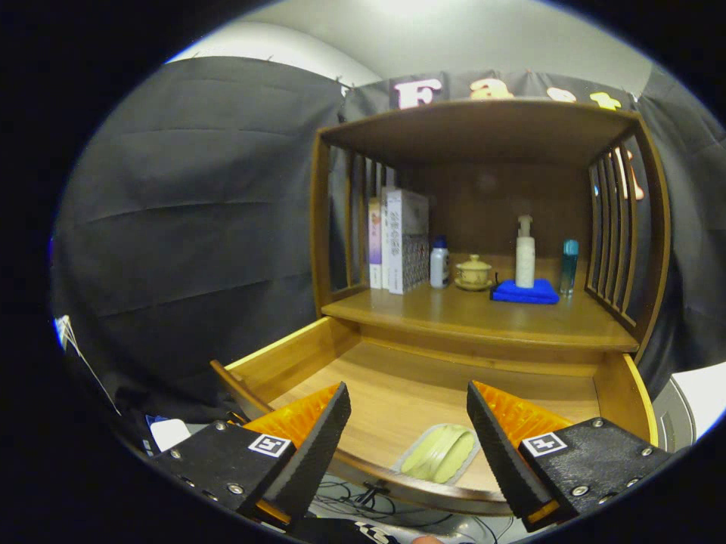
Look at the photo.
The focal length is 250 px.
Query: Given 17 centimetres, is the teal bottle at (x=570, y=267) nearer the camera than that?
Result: No
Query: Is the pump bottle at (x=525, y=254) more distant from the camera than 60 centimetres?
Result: No
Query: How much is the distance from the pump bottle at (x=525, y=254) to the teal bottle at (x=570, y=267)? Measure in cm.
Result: About 10.9 centimetres
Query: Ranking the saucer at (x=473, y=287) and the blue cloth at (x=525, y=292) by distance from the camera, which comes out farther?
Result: The saucer
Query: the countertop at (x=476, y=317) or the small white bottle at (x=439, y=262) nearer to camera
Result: The countertop
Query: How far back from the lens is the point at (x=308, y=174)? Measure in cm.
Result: About 105.3 centimetres
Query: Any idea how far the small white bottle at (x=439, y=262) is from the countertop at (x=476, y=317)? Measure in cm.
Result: About 20.3 centimetres
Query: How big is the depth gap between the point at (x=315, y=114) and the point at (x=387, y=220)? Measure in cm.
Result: About 55.4 centimetres
